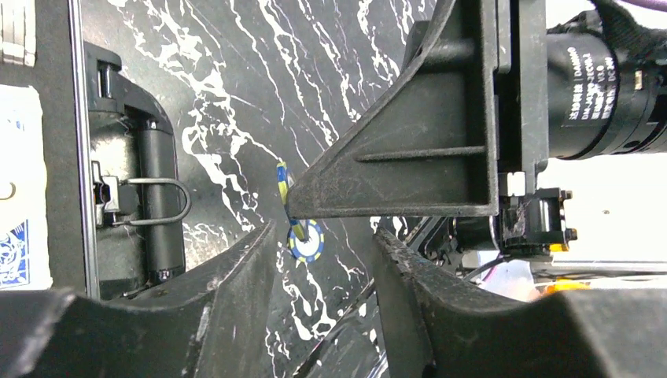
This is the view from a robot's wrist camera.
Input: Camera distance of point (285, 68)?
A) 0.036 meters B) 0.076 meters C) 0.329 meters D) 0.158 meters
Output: C) 0.329 meters
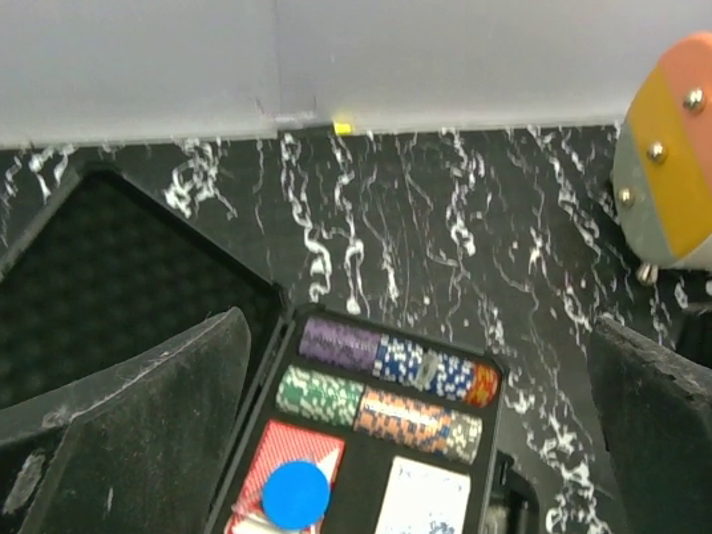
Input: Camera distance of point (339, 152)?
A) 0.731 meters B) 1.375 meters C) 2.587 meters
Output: A) 0.731 meters
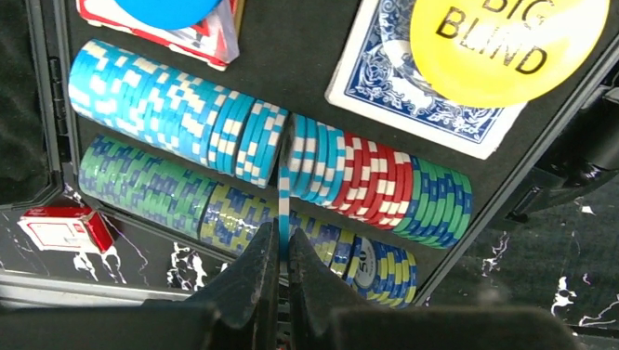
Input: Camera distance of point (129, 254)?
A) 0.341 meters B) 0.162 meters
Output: A) 0.341 meters
